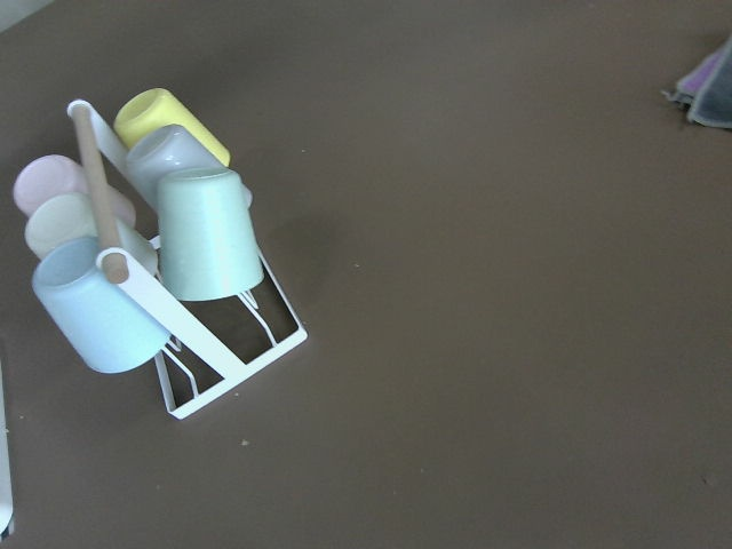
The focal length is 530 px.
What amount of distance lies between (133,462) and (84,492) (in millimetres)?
47

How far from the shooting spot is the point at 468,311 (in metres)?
0.42

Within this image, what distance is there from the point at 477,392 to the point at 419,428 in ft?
0.16

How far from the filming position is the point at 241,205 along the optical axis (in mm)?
387

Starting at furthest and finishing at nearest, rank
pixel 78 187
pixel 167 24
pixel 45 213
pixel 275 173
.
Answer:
pixel 167 24, pixel 275 173, pixel 78 187, pixel 45 213

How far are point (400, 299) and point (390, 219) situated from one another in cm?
9.5

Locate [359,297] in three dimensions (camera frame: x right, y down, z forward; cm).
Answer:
(-0.7, 2.2, 46.6)

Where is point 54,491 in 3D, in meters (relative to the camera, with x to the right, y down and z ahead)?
(-0.268, 0.187, 0.450)

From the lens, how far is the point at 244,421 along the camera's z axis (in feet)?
1.41

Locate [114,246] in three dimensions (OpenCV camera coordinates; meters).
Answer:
(-0.160, -0.017, 0.334)

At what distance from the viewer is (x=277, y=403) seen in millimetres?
431

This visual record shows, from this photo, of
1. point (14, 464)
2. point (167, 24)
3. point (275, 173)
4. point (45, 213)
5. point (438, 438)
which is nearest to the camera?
point (438, 438)

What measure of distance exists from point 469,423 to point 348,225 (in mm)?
232

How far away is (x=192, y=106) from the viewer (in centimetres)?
76.3

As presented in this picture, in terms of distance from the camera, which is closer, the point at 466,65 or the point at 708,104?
the point at 708,104

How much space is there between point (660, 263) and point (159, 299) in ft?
1.19

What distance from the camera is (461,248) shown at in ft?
1.52

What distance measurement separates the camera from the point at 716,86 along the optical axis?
1.519ft

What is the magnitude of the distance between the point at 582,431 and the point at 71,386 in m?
0.46

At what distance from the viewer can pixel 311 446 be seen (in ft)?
1.31

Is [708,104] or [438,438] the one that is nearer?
[438,438]

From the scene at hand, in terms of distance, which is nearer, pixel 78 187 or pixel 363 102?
pixel 78 187

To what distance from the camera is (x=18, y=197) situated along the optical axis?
442 millimetres
